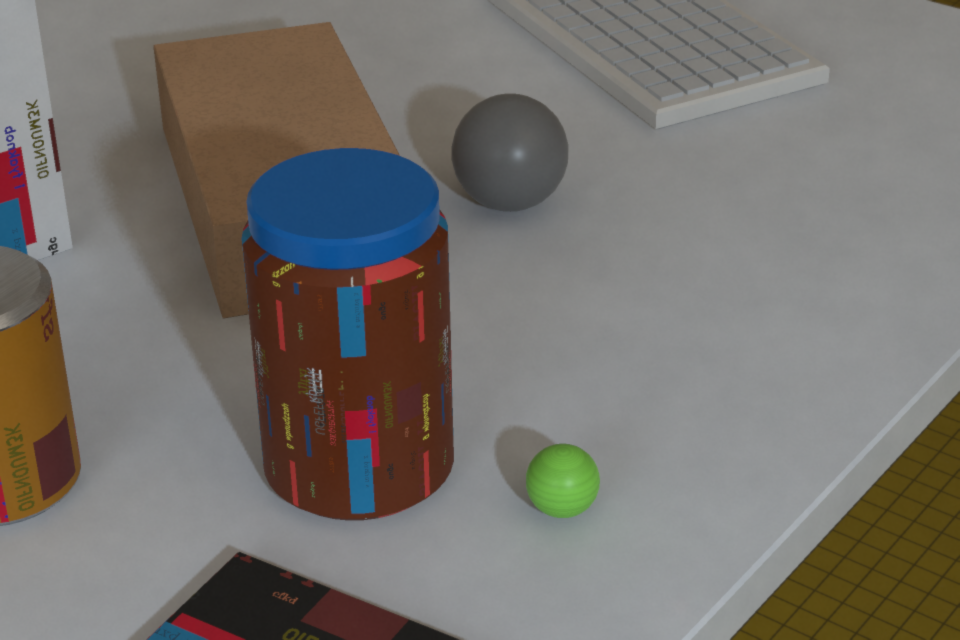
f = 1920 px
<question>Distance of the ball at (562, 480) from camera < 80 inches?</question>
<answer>yes</answer>
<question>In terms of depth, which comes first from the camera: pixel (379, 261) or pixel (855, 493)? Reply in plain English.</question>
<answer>That's pixel (379, 261).</answer>
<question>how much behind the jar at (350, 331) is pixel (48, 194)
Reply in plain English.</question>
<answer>Estimated 9.4 inches.</answer>
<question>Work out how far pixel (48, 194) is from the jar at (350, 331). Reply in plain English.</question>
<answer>Roughly 12.2 inches in a straight line.</answer>
